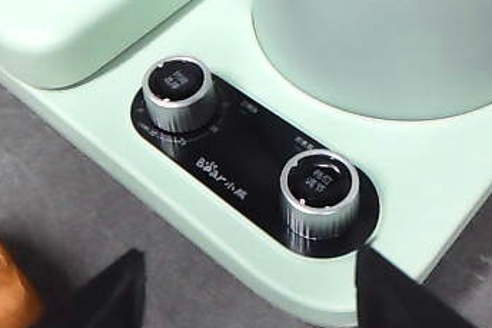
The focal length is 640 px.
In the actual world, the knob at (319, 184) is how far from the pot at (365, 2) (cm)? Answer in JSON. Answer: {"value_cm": 7.6}
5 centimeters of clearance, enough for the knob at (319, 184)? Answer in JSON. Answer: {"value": true}
